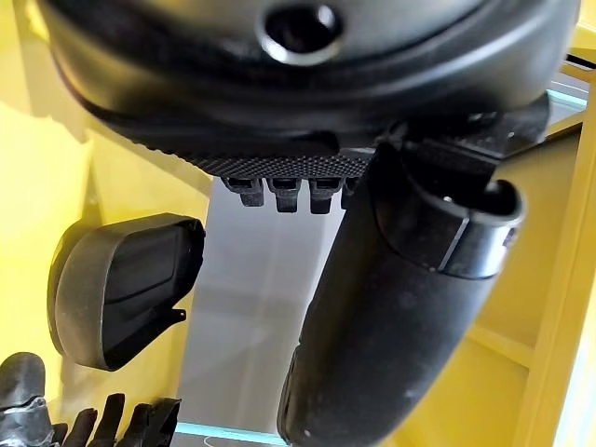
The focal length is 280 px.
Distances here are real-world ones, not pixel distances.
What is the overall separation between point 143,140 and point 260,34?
3.7 cm

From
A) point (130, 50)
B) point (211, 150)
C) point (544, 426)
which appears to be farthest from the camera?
point (544, 426)

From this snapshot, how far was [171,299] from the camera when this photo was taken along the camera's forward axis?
38.0 centimetres

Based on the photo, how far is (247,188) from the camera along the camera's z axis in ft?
0.40

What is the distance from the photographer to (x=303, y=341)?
0.277ft

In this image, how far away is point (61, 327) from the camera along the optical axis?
0.758 ft

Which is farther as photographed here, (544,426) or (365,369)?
(544,426)

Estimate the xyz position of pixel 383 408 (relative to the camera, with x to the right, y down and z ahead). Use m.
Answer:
(0.019, 0.045, 0.073)

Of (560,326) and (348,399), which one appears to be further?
(560,326)

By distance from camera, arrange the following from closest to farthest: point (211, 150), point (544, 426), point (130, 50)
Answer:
point (130, 50)
point (211, 150)
point (544, 426)

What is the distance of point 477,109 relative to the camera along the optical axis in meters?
0.05

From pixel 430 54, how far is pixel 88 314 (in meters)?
0.29

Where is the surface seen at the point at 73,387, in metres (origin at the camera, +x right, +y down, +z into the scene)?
(-0.230, 0.146, 0.267)

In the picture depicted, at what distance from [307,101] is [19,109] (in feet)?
0.77

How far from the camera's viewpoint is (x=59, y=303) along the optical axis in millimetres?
226

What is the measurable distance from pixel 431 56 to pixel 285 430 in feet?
0.37

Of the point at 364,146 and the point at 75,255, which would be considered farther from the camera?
the point at 75,255

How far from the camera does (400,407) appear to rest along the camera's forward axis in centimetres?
7.2

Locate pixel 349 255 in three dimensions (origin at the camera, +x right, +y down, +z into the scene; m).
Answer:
(0.009, 0.005, 0.066)

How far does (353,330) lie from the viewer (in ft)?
0.22

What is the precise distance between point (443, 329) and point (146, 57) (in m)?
0.08

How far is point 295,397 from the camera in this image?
86mm

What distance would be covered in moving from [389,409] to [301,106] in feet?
0.25
